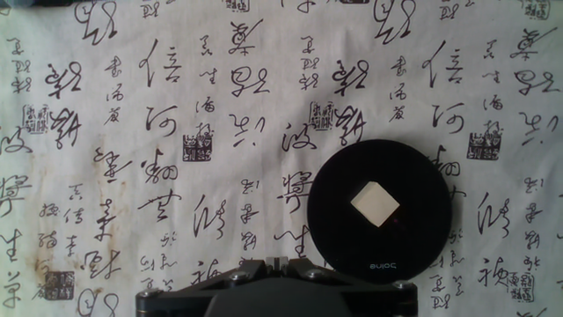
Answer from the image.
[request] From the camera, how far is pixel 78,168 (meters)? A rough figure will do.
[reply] 0.42 m
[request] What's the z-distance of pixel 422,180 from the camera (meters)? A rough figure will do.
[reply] 0.41 m
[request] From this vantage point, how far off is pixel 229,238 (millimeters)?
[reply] 423 mm
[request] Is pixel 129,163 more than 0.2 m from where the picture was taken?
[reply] yes
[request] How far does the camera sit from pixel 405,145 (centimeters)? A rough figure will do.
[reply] 41 cm
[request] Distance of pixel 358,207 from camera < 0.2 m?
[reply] no
